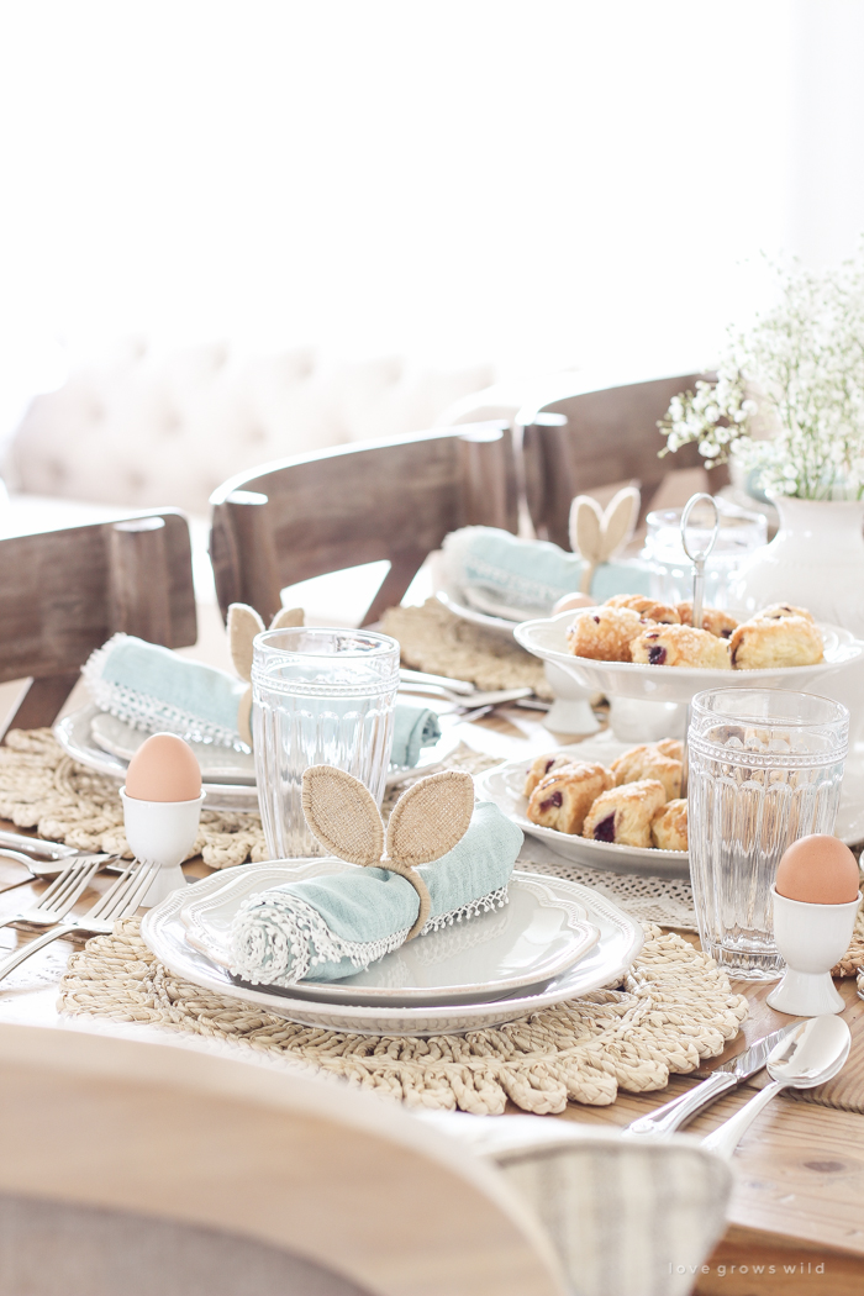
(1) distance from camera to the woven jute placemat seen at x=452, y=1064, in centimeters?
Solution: 105.7cm
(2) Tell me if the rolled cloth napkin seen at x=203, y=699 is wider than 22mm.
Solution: yes
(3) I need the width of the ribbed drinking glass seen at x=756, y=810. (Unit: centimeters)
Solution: 8.3cm
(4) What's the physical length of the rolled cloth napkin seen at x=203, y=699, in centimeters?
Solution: 25.9cm
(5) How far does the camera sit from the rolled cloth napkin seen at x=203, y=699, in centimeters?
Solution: 152.3cm
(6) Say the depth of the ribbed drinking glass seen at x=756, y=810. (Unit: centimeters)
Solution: 119.5cm
